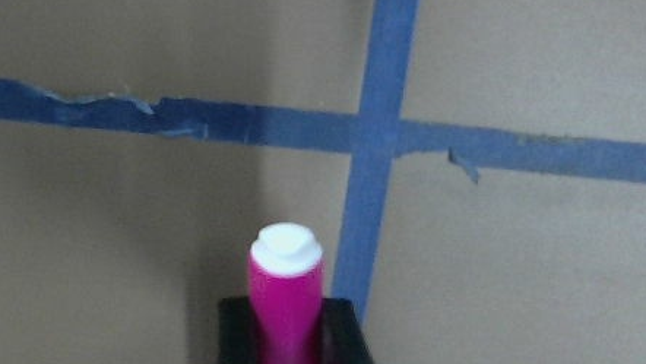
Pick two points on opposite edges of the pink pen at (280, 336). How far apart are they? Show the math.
True size ≈ 1.3 cm
Edge pixels: (259, 337), (319, 335)
Size in the image = √((319 - 259)² + (337 - 335)²) = 60 px
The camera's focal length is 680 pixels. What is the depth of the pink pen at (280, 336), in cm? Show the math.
Depth = focal length · true size / size in the image = 680 · 1.3 / 60 = 14.7 cm
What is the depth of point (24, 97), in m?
0.156
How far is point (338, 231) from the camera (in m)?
0.166
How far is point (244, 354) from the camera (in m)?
0.132
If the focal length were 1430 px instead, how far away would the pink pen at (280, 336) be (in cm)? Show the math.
Depth = focal length · true size / size in the image = 1430 · 1.3 / 60 = 31.0 cm
